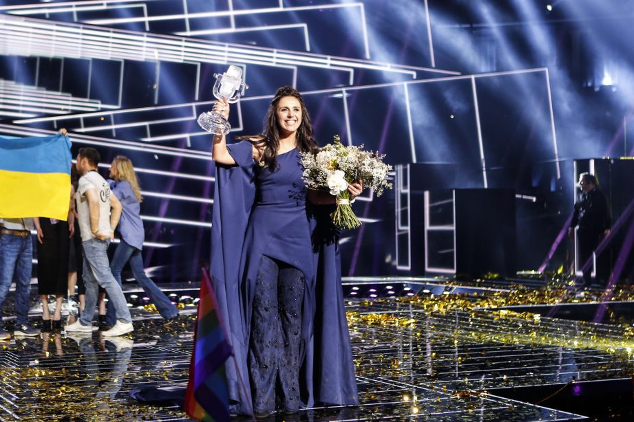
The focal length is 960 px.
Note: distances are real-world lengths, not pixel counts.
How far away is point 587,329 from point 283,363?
5.03m

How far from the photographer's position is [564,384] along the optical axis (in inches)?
239

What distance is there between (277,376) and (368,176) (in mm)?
1155

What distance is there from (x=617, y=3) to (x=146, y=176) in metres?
8.76

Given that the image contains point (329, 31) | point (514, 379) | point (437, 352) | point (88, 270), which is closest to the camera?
point (514, 379)

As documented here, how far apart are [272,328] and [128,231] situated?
4.36 meters

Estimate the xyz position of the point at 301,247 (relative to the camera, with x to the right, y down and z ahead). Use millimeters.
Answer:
(-80, 194, 5069)

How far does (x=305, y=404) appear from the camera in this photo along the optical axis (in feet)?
16.7

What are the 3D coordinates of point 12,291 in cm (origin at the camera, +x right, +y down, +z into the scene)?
(-410, 109, 1288)

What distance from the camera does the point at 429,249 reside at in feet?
51.7

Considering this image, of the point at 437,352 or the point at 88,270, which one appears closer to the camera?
the point at 437,352

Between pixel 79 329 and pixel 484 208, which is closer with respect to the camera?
pixel 79 329

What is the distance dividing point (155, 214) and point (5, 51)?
10.0 ft

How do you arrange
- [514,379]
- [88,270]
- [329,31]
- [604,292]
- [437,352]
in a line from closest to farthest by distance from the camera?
[514,379] → [437,352] → [88,270] → [604,292] → [329,31]

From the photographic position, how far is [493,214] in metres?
15.3

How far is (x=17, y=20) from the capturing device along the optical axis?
1292cm

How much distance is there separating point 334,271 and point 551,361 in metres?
2.63

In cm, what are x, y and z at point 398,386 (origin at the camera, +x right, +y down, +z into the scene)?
(50, 107, 585)

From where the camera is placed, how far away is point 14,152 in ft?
30.6

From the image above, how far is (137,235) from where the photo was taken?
9.16 meters

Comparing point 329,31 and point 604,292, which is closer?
point 604,292

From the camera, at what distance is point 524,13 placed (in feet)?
54.8

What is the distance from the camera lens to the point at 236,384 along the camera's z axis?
4844 millimetres
